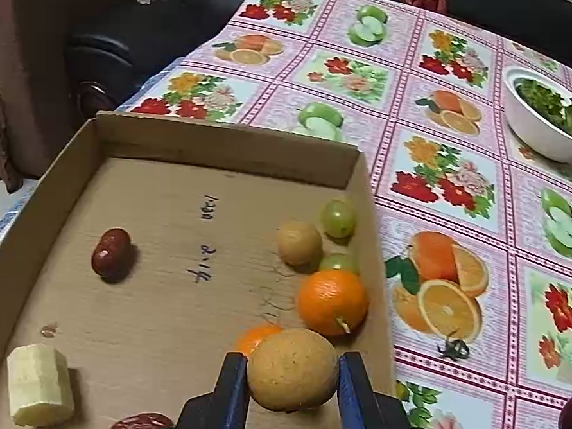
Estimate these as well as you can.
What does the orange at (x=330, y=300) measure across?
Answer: 3.7 centimetres
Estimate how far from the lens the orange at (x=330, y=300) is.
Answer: 19.4 centimetres
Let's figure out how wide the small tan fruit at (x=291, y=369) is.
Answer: 2.6 centimetres
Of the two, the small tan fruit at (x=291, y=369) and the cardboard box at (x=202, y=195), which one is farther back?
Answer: The cardboard box
